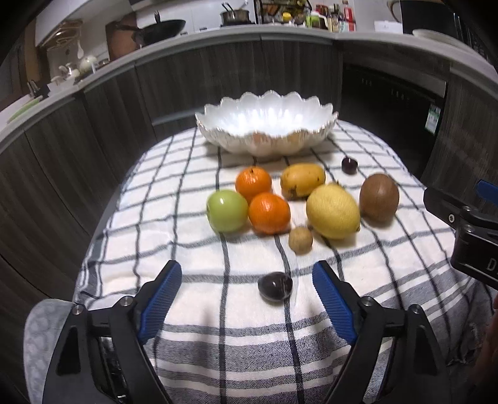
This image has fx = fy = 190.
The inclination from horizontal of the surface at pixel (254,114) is 41°.
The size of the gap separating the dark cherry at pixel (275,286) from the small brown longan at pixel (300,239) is 35 mm.
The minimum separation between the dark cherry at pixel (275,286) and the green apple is 62 mm.
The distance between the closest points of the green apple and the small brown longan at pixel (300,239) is 47 mm.
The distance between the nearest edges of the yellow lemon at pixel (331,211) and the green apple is 62 mm.
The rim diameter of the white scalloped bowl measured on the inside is 274 mm.
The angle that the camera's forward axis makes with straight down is 47°.
